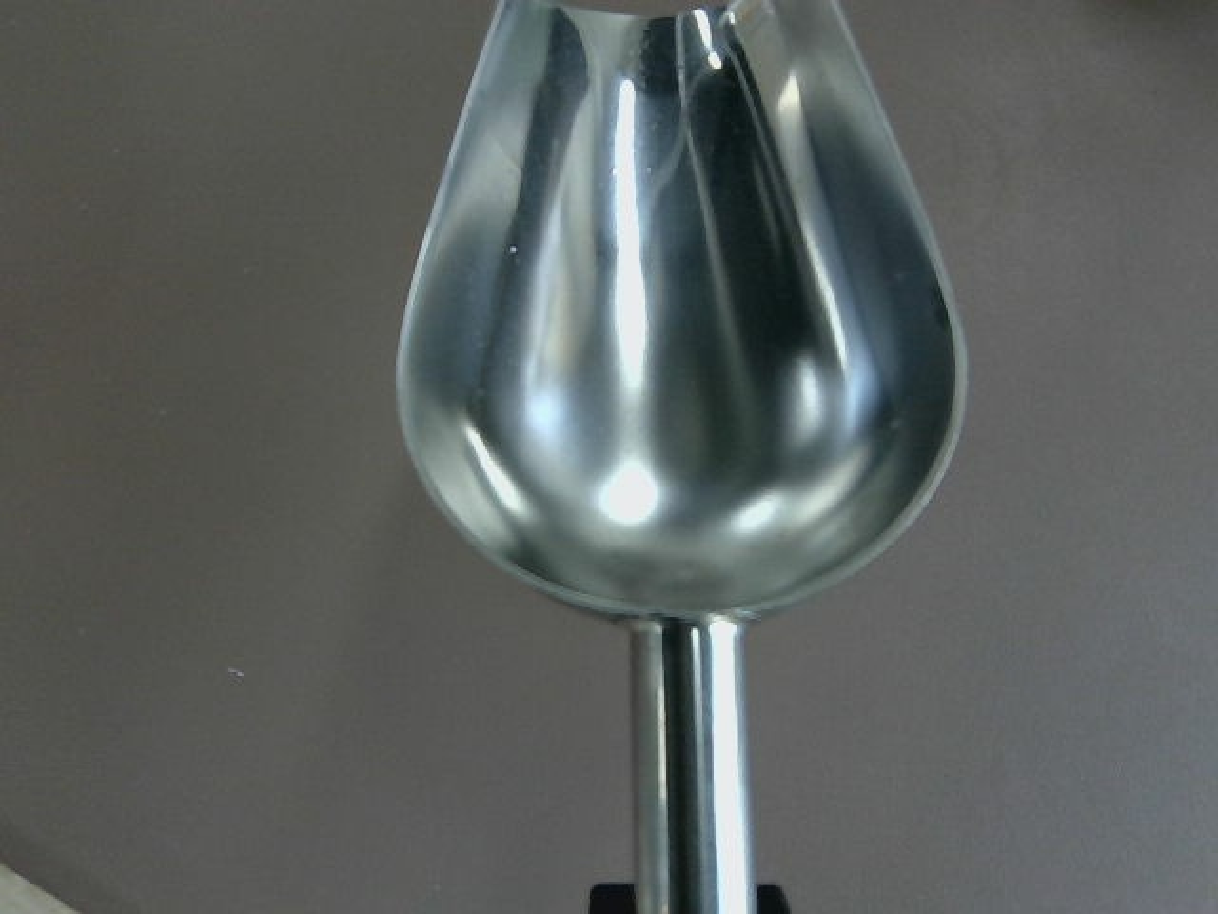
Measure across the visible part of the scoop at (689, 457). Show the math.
Physical size: about 10.7 cm
Opposite edges: (413, 457), (946, 457)
Apparent size = 946 - 413 = 533 px
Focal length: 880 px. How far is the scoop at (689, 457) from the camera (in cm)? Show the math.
Distance from the camera = focal length * physical size / apparent size = 880 * 10.7 / 533 = 17.7 cm
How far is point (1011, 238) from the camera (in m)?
0.293
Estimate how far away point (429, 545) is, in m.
0.297
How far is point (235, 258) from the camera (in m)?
0.323
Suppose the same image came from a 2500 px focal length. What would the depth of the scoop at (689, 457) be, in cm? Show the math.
Distance from the camera = focal length * physical size / apparent size = 2500 * 10.7 / 533 = 50.2 cm
